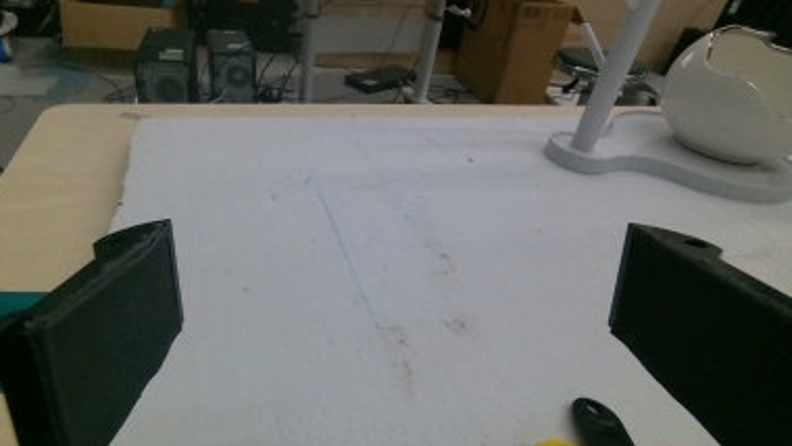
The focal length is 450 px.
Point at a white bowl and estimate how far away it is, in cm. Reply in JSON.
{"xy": [726, 98], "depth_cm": 38.7}
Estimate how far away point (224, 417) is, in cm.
18.2
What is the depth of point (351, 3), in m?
2.05
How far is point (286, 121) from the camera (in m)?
0.42
